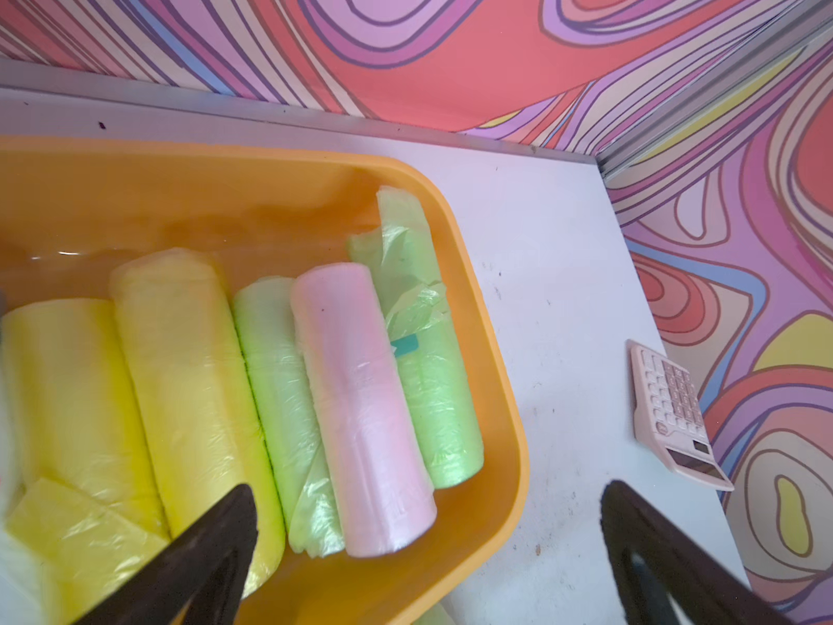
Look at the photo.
Measuring in pixels up from the bottom edge of the photo, is the green roll at 397,252 at a lesser height than the pink roll at 383,487? no
If you slide a card upward over the picture from the bottom, which of the green roll at 397,252 or the pink roll at 383,487 disappears sooner? the pink roll
In normalised coordinates running from -1 at the right edge to +1 at the left edge, is the storage box at 39,211's horizontal coordinate negative or positive? positive
